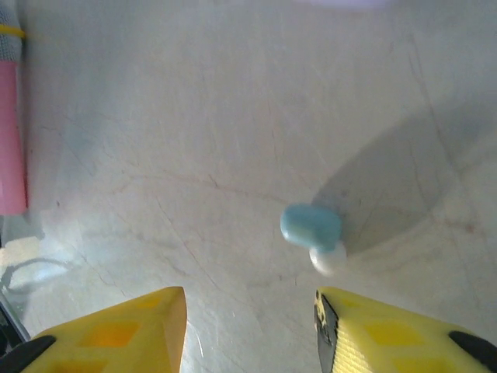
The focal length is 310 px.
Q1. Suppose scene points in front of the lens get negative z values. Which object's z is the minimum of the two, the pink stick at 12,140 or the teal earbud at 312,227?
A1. The pink stick

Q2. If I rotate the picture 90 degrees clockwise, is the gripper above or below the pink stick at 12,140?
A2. Below

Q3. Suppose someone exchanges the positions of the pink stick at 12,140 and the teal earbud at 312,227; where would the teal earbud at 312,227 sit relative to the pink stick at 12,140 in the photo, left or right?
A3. Left

